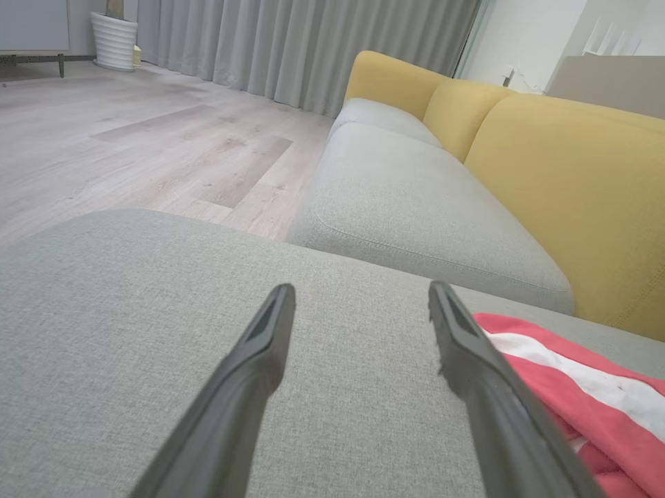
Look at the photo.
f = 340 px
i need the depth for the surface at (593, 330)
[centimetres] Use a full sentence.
Measured from the camera, the surface at (593, 330) is 41.1 cm away.
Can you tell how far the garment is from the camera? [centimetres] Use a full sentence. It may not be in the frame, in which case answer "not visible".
The garment is at a depth of 20.3 cm.
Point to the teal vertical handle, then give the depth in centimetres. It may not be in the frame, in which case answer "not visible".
not visible
